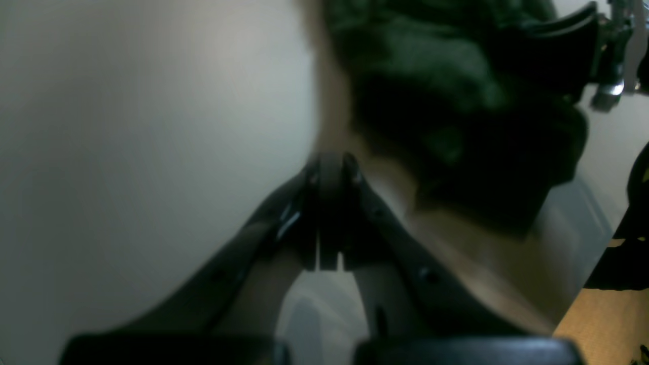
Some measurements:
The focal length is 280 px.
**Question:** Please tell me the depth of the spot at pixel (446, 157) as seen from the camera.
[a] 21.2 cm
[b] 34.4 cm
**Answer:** a

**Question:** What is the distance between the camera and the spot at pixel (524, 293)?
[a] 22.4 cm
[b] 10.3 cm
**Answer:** a

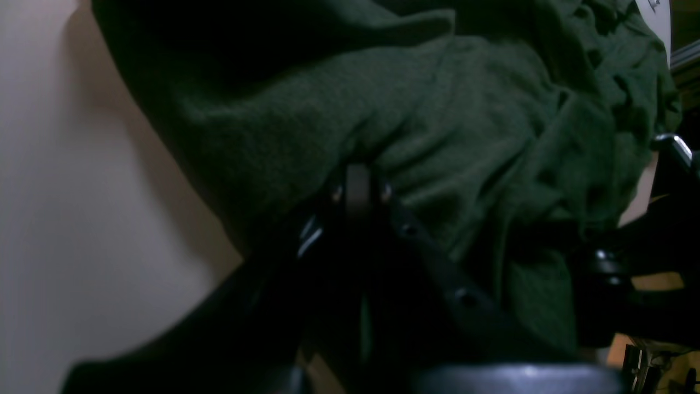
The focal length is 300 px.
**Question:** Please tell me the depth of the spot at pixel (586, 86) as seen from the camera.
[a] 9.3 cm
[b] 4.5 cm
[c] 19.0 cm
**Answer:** c

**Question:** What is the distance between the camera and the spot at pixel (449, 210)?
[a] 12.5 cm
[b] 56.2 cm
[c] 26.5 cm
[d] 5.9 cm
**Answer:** a

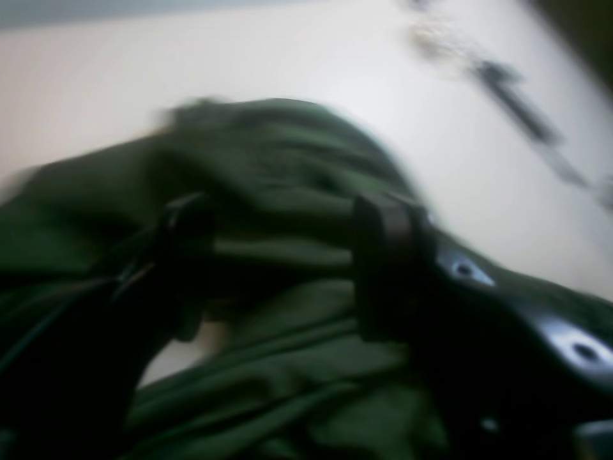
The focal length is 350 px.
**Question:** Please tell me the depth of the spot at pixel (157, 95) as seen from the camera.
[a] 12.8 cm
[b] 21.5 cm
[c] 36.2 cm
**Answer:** b

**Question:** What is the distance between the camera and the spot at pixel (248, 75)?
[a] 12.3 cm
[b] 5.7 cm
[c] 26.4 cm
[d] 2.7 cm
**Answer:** c

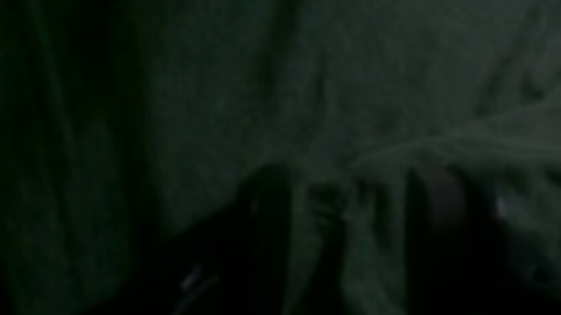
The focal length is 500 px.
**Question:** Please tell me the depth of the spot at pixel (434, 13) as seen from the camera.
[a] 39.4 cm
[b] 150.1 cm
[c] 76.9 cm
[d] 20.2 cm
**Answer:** d

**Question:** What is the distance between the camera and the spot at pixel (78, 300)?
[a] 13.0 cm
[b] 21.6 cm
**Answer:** a

